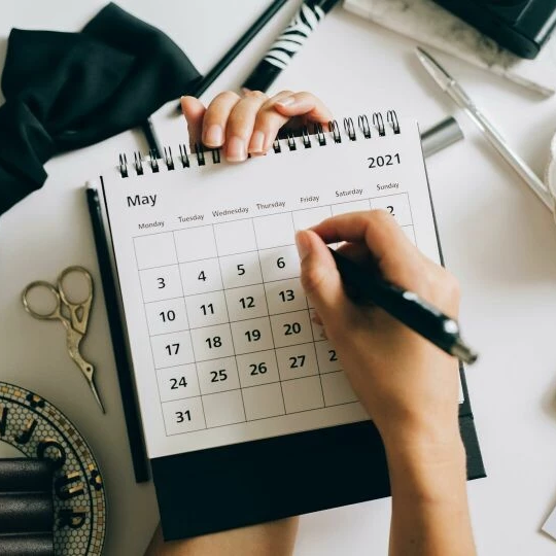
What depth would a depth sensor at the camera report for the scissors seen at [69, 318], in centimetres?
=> 60.2
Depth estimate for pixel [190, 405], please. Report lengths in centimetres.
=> 54.5
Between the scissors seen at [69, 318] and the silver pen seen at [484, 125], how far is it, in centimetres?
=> 27.0
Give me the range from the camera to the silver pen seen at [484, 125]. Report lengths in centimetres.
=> 62.1
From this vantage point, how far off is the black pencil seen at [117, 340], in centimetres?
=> 59.5
